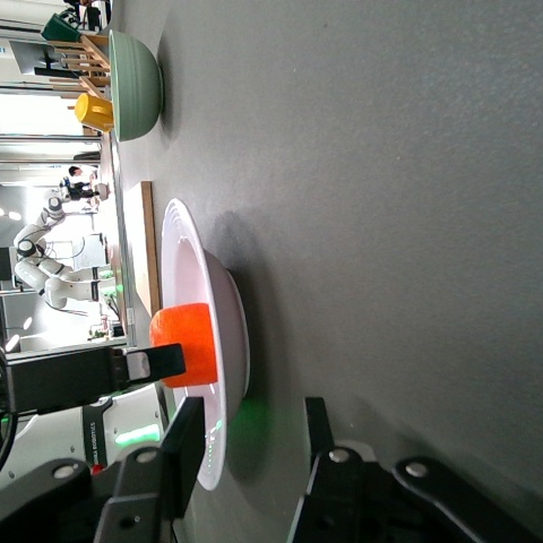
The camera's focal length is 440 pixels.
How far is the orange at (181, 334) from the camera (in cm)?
31.7
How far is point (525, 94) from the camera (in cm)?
10.0
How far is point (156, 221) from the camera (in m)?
0.706
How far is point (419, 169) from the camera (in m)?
0.135
